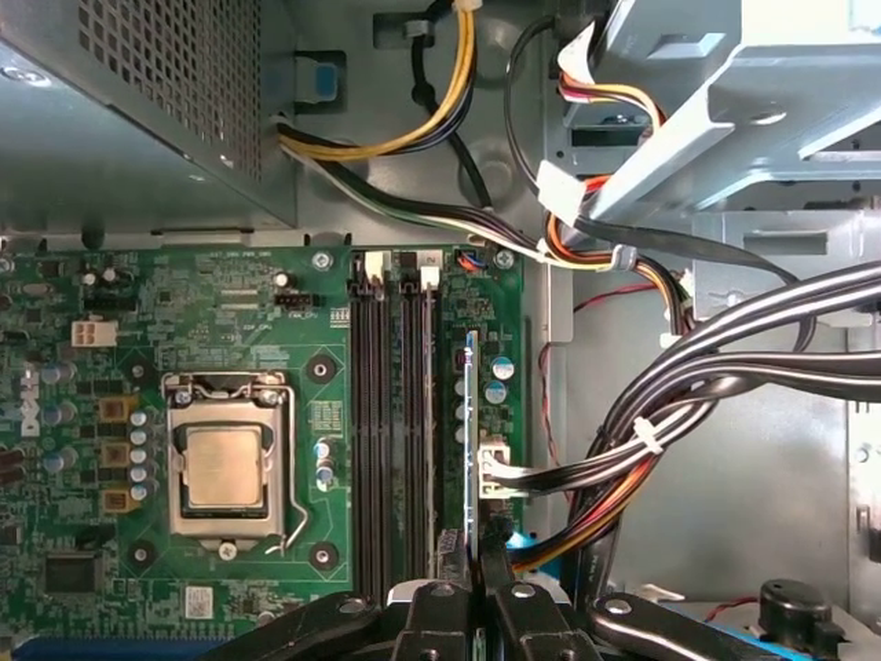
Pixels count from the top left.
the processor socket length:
6.7 cm
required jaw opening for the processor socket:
4.7 cm
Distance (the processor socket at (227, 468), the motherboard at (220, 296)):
6.9 cm
